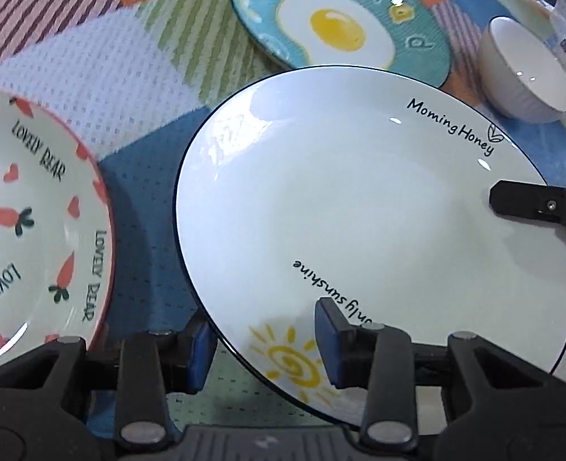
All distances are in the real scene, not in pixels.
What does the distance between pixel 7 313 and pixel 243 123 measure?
15.5cm

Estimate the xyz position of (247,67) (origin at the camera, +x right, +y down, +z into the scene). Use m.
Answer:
(-0.026, -0.120, 0.293)

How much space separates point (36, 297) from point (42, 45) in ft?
0.620

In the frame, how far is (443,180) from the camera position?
0.203 meters

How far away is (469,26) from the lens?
41.8cm

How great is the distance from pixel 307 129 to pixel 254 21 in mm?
155

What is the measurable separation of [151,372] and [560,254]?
189mm

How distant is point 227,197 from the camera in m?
0.171

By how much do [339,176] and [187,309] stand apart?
0.106 metres

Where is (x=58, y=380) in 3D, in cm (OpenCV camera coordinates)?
(-4.4, 3.1, 7.2)

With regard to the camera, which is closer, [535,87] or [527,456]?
[527,456]

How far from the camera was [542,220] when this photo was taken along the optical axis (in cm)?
18.3

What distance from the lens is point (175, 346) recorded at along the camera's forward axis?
0.100 meters

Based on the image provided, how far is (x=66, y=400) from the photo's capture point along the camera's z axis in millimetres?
68

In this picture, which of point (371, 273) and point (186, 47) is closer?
point (371, 273)

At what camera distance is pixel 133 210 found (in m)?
0.230

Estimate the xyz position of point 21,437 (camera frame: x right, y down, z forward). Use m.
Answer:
(-0.042, 0.034, 0.052)

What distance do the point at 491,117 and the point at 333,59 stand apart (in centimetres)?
17.1

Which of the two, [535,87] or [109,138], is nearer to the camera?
[109,138]

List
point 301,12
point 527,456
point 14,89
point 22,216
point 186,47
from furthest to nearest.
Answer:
point 301,12, point 186,47, point 14,89, point 22,216, point 527,456

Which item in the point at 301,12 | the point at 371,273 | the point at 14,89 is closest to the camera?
the point at 371,273

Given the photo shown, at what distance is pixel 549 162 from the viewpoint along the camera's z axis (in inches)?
14.36

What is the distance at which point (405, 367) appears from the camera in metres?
0.085
